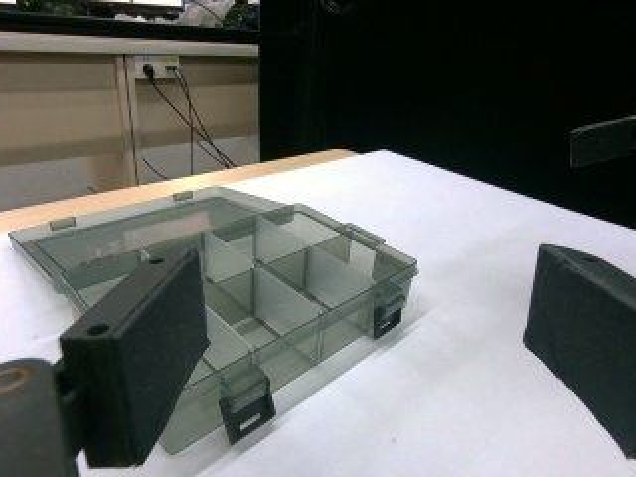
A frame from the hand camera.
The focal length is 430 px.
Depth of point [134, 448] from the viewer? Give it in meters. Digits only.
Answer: 0.068
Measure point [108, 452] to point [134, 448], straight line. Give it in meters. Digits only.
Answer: 0.004
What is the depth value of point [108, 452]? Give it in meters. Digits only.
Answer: 0.067
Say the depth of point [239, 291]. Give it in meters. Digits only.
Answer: 0.283
